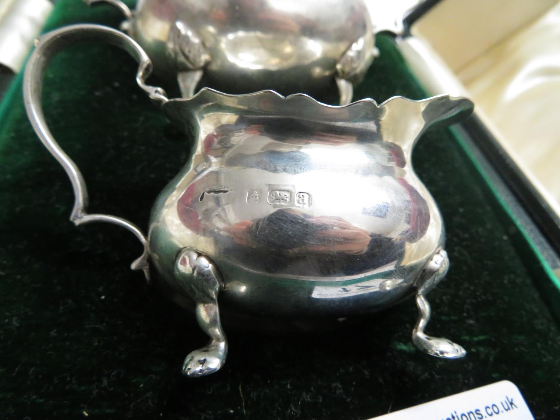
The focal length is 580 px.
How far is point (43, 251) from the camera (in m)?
0.155
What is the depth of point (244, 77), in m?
0.154
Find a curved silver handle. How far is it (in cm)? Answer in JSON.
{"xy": [43, 132], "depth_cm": 12.9}
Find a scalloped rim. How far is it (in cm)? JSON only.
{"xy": [305, 96], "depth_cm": 11.7}
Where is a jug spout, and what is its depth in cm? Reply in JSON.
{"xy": [420, 117], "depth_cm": 12.8}
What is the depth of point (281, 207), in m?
0.117
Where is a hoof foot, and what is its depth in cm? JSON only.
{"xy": [442, 348], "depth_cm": 12.6}
